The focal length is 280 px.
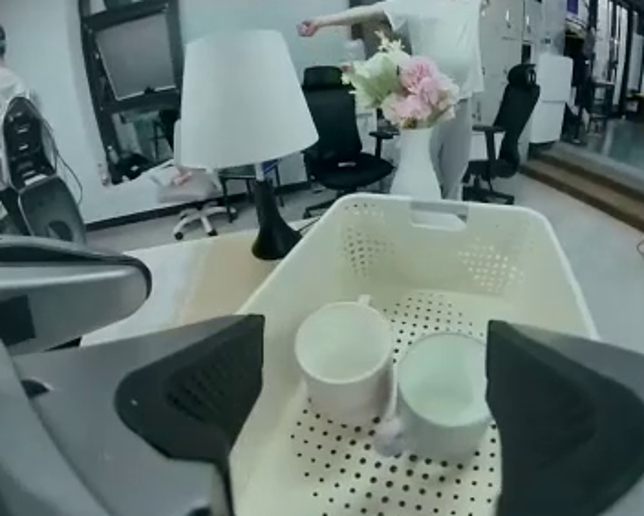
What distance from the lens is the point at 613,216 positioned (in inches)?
58.14

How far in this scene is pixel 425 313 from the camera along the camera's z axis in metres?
0.350

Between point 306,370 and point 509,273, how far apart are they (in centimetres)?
26.6

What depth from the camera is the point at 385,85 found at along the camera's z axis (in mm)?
359

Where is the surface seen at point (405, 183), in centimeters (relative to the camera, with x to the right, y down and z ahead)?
(14.5, -12.8, 45.6)

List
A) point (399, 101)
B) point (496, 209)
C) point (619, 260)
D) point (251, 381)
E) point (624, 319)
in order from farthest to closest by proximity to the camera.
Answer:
point (619, 260), point (624, 319), point (399, 101), point (496, 209), point (251, 381)

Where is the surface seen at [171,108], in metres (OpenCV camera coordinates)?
(-1.510, -1.323, 2.308)

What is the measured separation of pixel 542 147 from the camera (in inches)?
89.57

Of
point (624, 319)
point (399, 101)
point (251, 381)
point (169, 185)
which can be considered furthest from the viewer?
point (169, 185)

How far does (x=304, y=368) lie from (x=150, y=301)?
0.355m

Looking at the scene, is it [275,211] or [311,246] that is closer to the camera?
[311,246]

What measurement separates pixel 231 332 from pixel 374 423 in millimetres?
236

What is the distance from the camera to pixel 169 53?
1.996 metres

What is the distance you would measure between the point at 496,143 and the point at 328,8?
6.527 feet

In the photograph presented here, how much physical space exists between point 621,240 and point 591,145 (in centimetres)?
180.9

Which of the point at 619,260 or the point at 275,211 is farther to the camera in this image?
the point at 619,260

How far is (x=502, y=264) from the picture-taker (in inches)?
11.98

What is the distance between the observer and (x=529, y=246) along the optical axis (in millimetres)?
265

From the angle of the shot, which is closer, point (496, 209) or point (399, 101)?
point (496, 209)

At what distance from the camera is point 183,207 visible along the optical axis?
2437 mm

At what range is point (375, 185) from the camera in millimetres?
2189

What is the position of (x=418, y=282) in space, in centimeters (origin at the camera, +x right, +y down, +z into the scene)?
(13.2, 3.8, 37.8)

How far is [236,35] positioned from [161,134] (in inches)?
110.32
